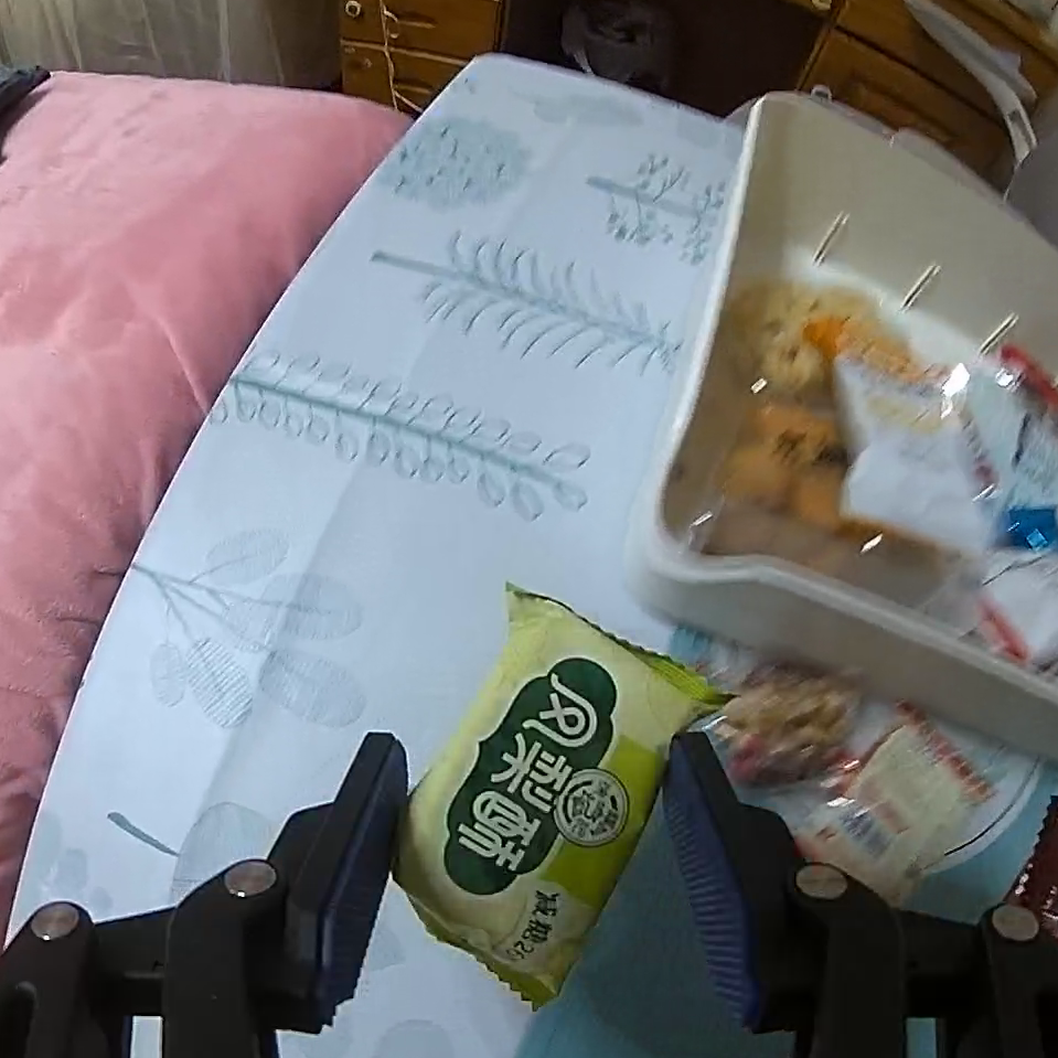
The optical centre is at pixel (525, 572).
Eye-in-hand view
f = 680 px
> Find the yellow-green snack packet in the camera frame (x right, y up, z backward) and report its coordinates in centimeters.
[0.0, -3.9, -10.9]
